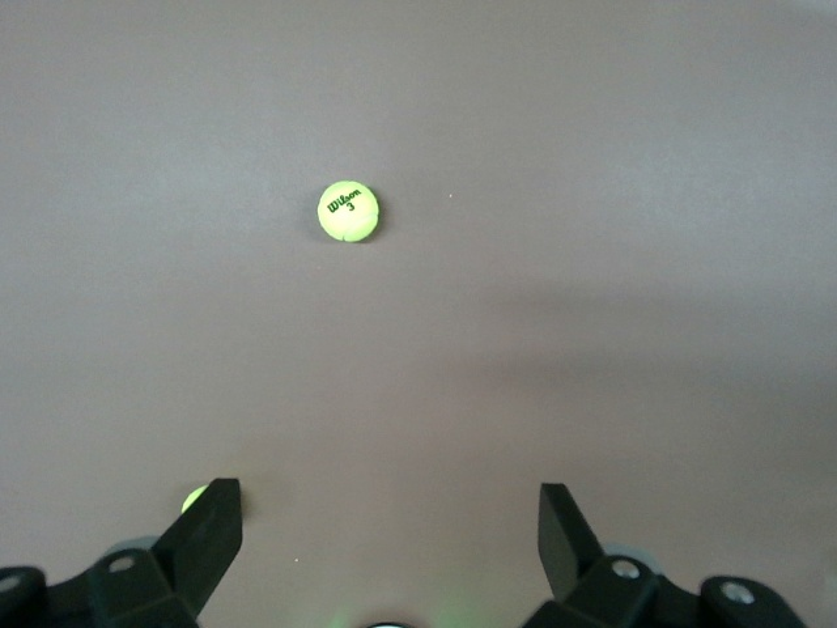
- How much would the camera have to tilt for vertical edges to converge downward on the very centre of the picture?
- 9 deg
